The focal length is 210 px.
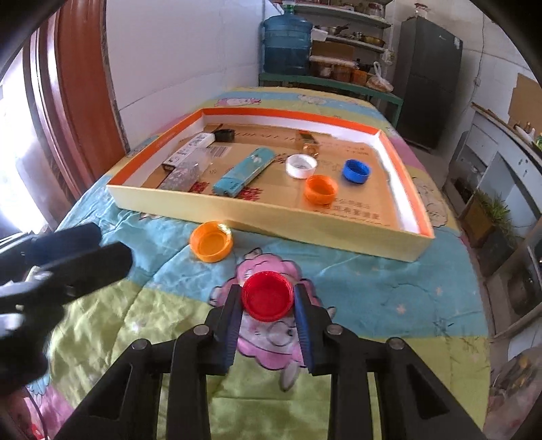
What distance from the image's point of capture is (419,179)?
0.23 m

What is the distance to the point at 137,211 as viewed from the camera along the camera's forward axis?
179mm

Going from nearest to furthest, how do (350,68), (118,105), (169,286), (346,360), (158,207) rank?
(346,360)
(169,286)
(158,207)
(118,105)
(350,68)

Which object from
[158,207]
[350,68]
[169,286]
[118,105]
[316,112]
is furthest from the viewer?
[350,68]

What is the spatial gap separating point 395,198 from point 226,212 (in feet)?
0.58

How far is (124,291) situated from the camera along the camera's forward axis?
12.5 cm

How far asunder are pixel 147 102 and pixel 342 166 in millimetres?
365

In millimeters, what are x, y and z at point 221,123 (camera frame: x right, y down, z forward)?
(-80, -194, 311)

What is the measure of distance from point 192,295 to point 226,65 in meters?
0.75

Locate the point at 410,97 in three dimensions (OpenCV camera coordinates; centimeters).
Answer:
(135.8, -133.4, 129.9)

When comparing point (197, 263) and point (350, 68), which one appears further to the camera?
point (350, 68)

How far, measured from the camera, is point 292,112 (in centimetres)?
27.8

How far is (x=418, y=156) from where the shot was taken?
149.1 centimetres

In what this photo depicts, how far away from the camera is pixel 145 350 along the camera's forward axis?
62 millimetres

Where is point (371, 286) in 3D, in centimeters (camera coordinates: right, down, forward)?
(7.3, 3.5, 13.3)

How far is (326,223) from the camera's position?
13.6cm

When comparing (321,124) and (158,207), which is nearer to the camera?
(158,207)

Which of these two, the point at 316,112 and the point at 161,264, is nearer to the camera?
the point at 161,264

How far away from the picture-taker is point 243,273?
139 mm

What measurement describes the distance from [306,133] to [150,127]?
0.30 m

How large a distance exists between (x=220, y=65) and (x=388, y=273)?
28.24 inches

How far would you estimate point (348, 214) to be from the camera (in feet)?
0.58

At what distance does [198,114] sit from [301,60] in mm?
971
